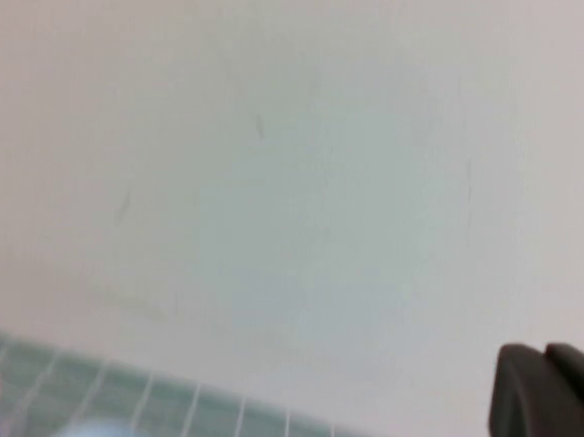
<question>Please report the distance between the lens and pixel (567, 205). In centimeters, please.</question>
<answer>Approximately 60.1cm.</answer>
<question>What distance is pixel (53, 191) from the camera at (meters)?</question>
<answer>Approximately 0.617m.</answer>
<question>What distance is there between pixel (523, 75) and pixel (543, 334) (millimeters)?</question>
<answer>Approximately 264mm.</answer>
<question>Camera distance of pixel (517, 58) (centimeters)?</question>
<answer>Approximately 56.4cm.</answer>
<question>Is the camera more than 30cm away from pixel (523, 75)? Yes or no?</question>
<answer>Yes.</answer>
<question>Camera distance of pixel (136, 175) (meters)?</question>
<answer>Approximately 0.610m.</answer>
